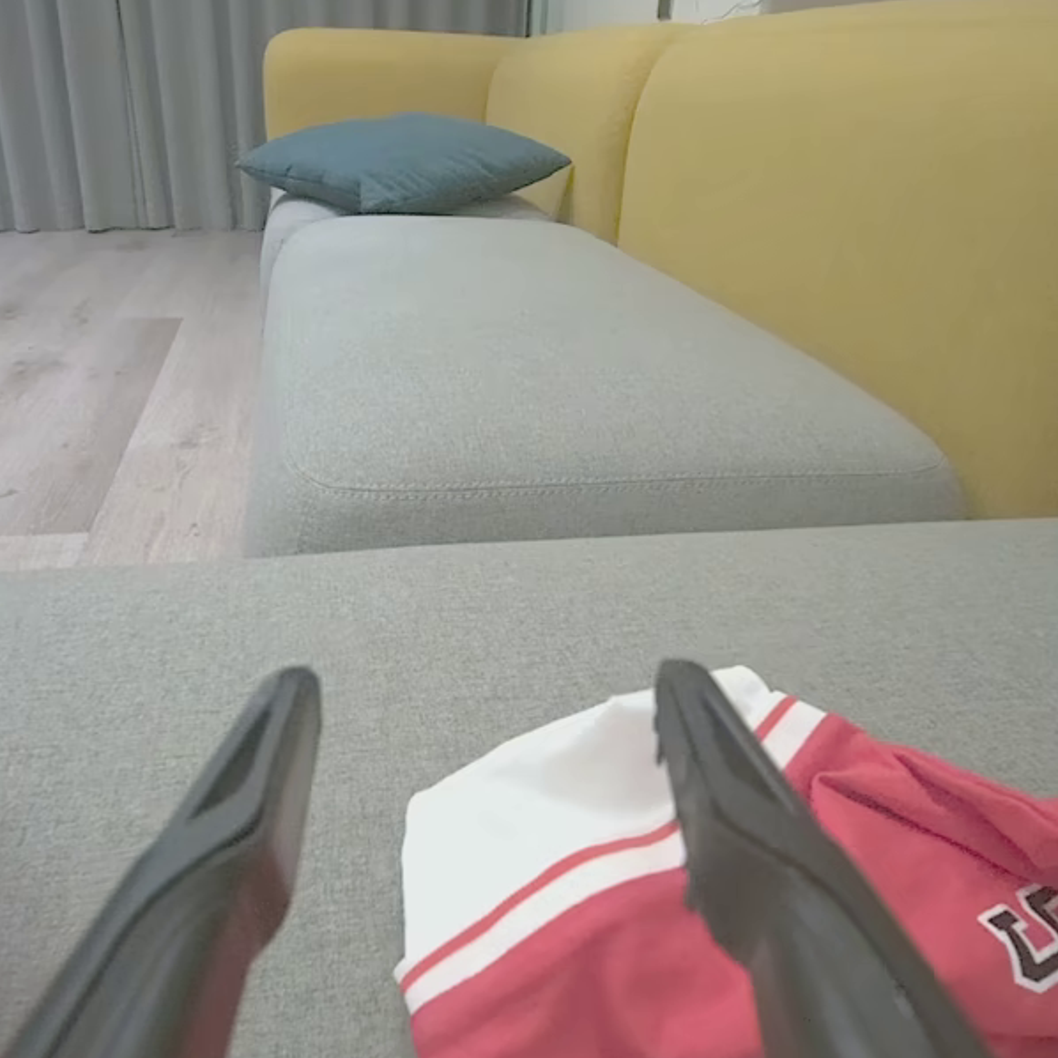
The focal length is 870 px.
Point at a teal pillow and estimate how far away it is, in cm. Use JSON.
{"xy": [414, 165], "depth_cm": 153.4}
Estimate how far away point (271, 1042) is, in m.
0.208
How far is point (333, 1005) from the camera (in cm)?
21.6
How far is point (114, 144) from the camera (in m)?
3.185
